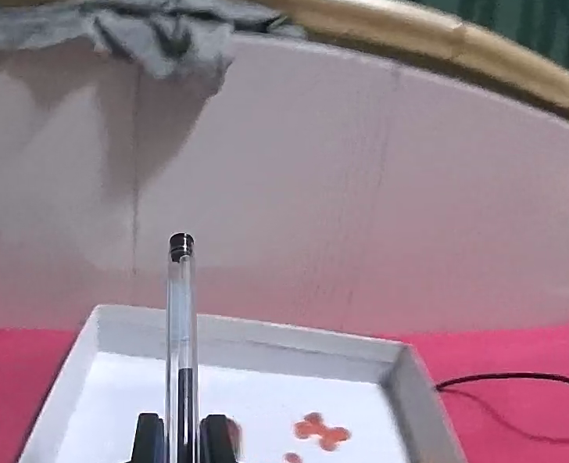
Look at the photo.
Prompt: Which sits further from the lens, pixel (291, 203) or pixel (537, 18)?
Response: Farther: pixel (537, 18)

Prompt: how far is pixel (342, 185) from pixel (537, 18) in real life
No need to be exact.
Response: About 56 cm.

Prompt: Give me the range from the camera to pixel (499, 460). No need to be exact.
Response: 33 cm.

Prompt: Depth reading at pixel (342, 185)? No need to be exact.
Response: Looks like 39 cm.

